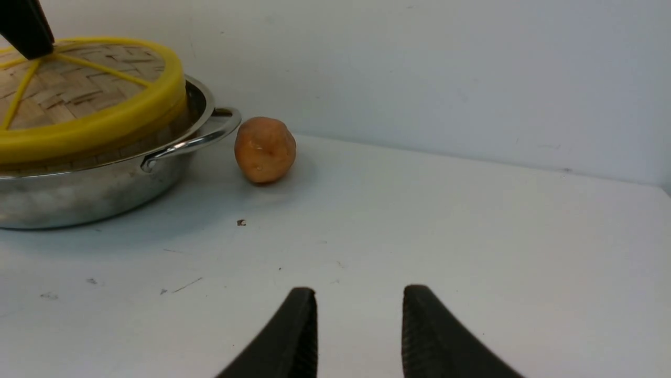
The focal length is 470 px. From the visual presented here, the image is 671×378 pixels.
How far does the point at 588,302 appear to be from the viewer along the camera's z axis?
0.36 m

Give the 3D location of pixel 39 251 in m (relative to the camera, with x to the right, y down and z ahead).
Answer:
(-0.235, 0.041, 0.367)

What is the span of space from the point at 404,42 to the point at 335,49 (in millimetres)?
78

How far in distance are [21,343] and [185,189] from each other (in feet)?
0.65

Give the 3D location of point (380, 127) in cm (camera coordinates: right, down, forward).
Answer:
(4.2, -8.5, 57.4)

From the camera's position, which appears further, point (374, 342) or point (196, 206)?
point (196, 206)

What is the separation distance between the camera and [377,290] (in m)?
0.36

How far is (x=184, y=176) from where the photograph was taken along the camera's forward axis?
1.575 feet

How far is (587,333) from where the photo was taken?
33.3 centimetres

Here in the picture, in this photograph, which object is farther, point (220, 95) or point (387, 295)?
point (220, 95)

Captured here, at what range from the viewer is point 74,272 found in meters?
0.35

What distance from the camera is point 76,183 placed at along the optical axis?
1.141 feet

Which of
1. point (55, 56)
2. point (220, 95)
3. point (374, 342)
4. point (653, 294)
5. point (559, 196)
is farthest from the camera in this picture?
point (220, 95)

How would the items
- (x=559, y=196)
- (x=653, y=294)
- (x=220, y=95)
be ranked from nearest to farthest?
(x=653, y=294), (x=559, y=196), (x=220, y=95)

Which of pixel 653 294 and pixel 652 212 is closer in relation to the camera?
pixel 653 294

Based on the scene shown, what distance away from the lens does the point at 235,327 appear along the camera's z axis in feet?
1.03

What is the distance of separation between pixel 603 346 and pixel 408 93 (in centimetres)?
32.7

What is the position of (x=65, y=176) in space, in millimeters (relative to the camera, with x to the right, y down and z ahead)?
(-198, -15, 338)

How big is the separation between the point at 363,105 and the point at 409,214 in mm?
175

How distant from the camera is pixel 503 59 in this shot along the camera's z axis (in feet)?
1.64

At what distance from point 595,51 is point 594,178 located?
14.4 centimetres

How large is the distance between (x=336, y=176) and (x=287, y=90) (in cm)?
14.5

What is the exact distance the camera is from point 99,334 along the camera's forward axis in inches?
11.93
